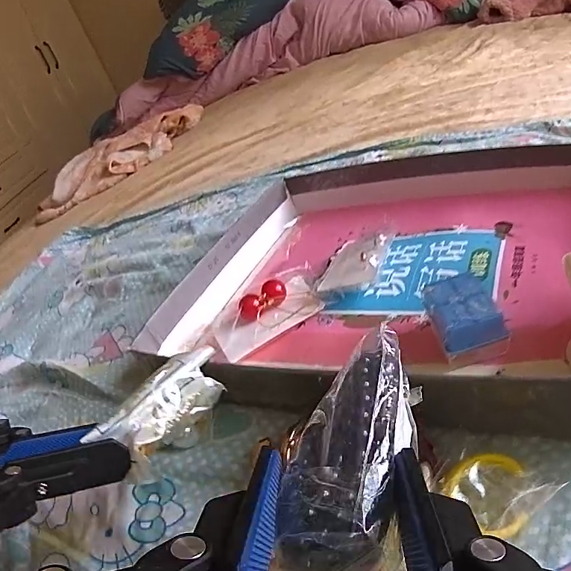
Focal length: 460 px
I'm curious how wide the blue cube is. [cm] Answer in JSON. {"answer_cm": 3}
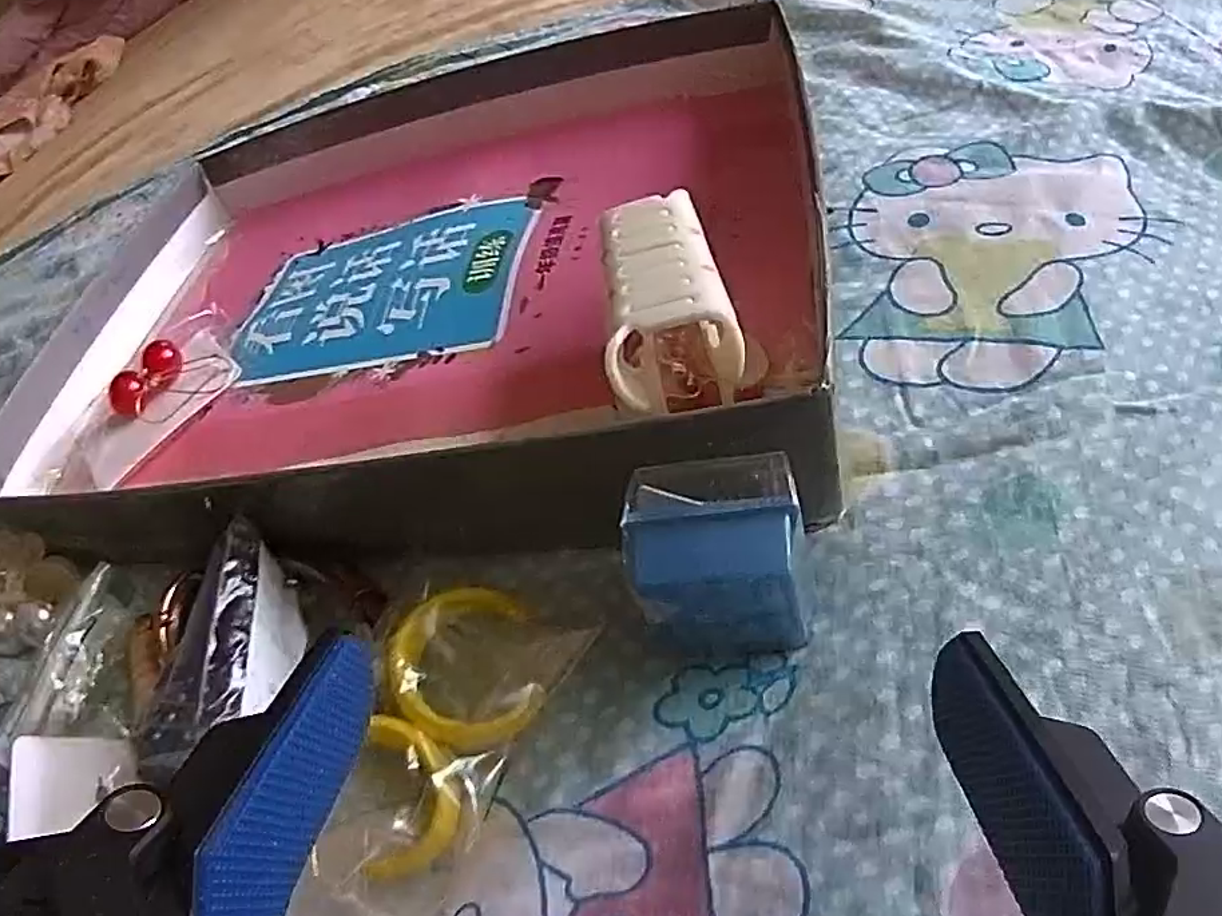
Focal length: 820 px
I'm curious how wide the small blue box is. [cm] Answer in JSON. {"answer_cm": 3}
